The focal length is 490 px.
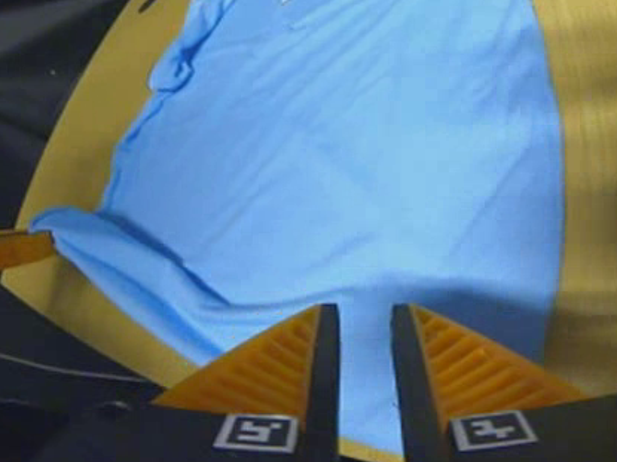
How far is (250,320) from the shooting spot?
259mm

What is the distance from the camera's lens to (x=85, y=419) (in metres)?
0.08

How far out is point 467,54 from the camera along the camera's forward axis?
0.778 ft

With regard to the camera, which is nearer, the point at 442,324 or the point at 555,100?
the point at 442,324

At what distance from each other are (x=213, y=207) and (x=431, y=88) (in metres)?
0.17

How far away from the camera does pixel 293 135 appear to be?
0.30m

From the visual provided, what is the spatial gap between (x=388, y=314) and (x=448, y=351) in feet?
0.30

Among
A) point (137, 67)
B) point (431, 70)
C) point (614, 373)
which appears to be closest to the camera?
point (614, 373)

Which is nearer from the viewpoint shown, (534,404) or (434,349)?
(534,404)

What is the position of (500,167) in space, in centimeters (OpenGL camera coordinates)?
(8.7, 3.1, -20.1)

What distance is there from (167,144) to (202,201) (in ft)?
0.37

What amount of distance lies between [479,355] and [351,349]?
10.7 cm

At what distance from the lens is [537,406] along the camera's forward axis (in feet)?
0.29

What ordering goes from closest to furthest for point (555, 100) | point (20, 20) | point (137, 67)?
point (555, 100)
point (137, 67)
point (20, 20)

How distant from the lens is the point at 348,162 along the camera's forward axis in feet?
0.86

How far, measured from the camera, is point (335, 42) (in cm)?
32.1

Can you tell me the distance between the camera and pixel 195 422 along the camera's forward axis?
0.271 ft

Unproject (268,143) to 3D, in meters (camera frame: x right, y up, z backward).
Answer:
(-0.028, 0.067, -0.318)

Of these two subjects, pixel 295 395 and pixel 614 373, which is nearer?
pixel 295 395

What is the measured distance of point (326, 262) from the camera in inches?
9.67

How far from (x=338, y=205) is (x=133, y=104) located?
15.91 inches

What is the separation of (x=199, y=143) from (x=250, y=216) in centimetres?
11.8

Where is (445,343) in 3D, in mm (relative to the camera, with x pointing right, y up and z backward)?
(36, -36, -122)
